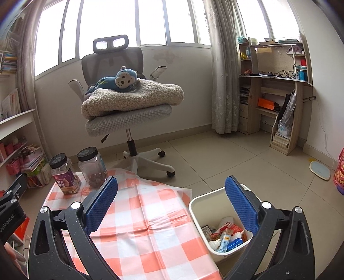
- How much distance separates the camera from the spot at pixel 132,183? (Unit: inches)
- 19.7in
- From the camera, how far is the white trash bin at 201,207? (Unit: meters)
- 0.414m
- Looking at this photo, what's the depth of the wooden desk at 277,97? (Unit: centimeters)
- 114.1cm
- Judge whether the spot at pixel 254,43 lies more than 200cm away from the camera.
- no
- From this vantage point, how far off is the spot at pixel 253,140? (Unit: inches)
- 51.1in
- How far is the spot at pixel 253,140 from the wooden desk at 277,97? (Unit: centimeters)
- 63.7cm
